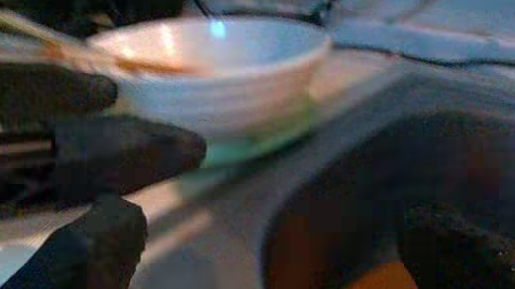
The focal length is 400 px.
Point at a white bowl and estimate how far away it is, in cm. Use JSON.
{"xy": [253, 72], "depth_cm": 18.9}
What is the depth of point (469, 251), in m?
0.074
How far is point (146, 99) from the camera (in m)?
0.192
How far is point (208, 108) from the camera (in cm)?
19.9
